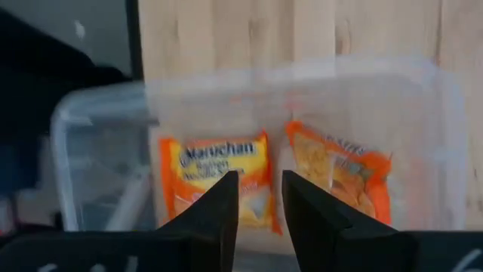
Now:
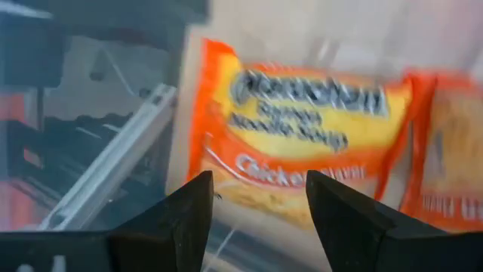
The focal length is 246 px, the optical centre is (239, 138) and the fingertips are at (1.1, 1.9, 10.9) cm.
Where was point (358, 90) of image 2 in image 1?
[241, 144]
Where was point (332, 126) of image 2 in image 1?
[234, 165]
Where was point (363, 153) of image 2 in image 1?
[254, 175]
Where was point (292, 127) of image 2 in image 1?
[215, 171]
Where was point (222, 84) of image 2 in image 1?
[174, 159]
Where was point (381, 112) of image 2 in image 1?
[254, 152]
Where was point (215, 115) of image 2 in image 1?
[174, 176]
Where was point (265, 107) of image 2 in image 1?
[199, 165]
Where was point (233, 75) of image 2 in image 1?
[179, 153]
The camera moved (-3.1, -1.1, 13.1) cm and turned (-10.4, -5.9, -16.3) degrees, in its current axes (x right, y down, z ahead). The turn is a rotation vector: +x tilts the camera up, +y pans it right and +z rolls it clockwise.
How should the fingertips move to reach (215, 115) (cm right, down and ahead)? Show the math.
In image 1: (174, 176)
Lens distortion: small, but the parallax is too slight for a reliable depth
Depth ≈ 18.9 cm
Right of the camera = (x - centre x) × depth / focal length = (215 - 239) × 18.9 / 246 = -1.8 cm
Down from the camera = (y - centre y) × depth / focal length = (115 - 138) × 18.9 / 246 = -1.8 cm
Offset = (right, down, depth) - fingertips = (-1.8, -1.8, 18.9) - (1.1, 1.9, 10.9) = (-2.9, -3.7, 8.0) cm
Between the fingers? no
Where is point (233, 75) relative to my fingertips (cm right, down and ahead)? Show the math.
In image 1: (179, 153)
Lens distortion: small, but the parallax is too slight for a reliable depth
Depth ≈ 17.7 cm
Right of the camera = (x - centre x) × depth / focal length = (233 - 239) × 17.7 / 246 = -0.4 cm
Down from the camera = (y - centre y) × depth / focal length = (75 - 138) × 17.7 / 246 = -4.5 cm
Offset = (right, down, depth) - fingertips = (-0.4, -4.5, 17.7) - (1.1, 1.9, 10.9) = (-1.5, -6.4, 6.8) cm
Between the fingers? no
